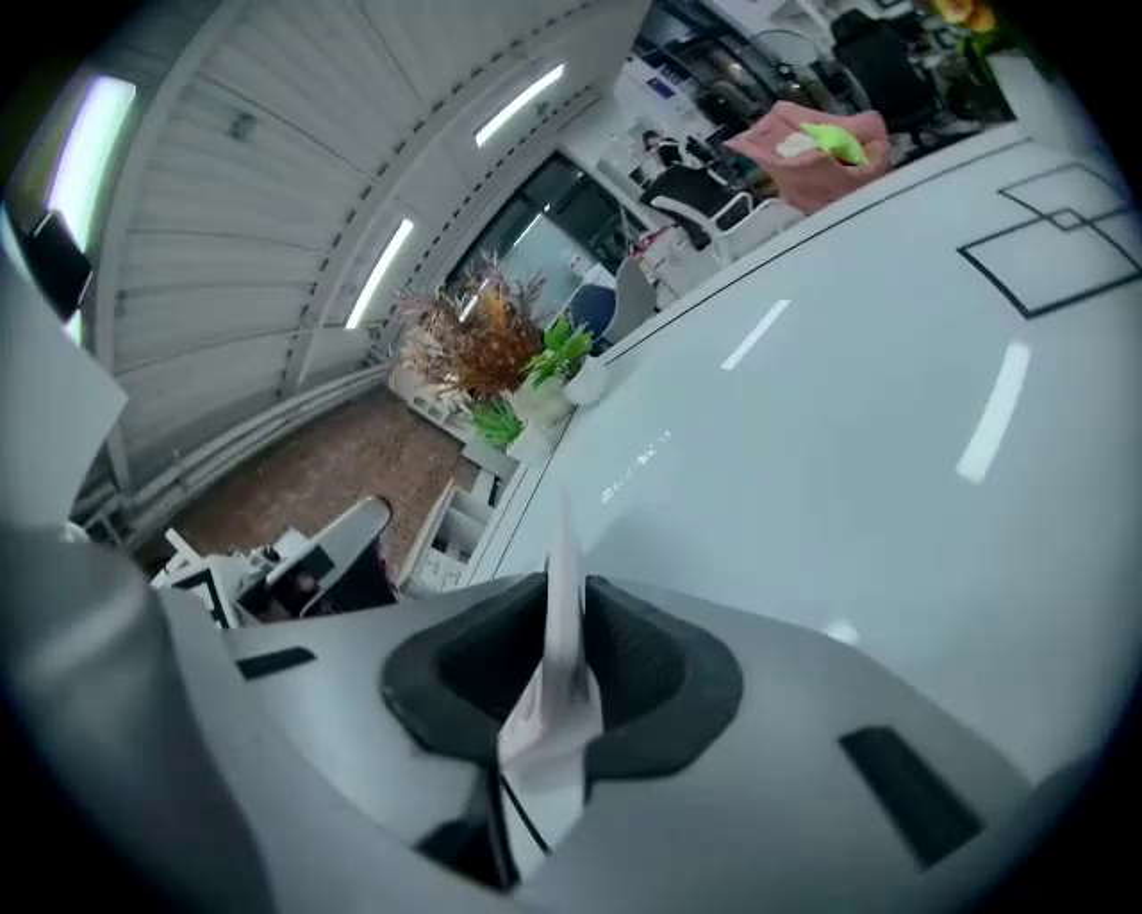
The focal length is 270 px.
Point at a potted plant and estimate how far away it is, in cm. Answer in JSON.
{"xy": [564, 359], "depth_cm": 30.6}
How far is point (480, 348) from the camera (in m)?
0.322
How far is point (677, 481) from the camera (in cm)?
14.5
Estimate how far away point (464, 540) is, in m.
2.347
